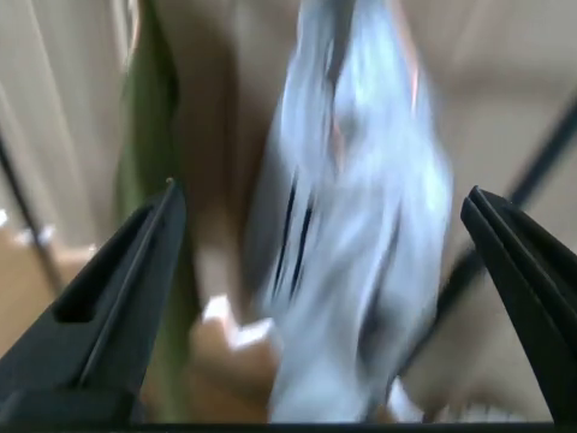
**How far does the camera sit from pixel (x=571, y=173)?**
0.556 m

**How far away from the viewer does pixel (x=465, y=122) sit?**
0.544 m

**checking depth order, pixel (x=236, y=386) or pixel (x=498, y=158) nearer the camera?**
Pixel (x=498, y=158)

